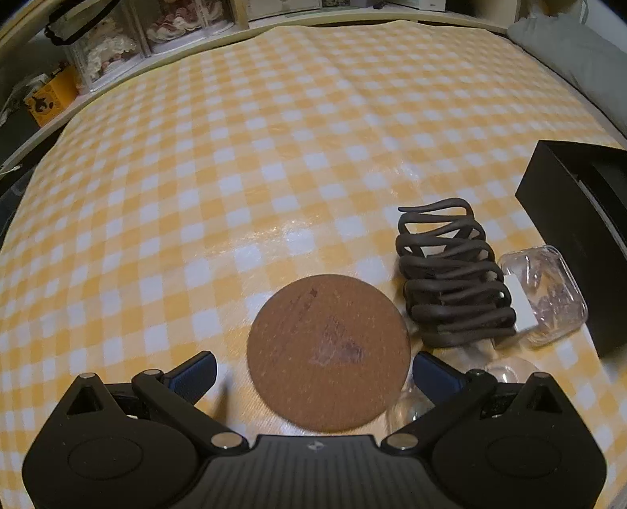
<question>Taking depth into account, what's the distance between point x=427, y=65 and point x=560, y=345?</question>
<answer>~16.1 in</answer>
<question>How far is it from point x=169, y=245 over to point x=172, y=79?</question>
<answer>~13.1 in</answer>
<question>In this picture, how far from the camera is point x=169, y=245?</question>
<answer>~8.6 in</answer>
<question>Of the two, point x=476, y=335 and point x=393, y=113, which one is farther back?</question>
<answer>point x=393, y=113</answer>
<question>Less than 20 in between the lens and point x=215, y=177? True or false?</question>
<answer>true</answer>
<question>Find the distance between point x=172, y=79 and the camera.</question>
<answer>~14.7 in</answer>
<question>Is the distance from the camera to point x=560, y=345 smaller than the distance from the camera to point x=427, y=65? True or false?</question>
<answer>true</answer>
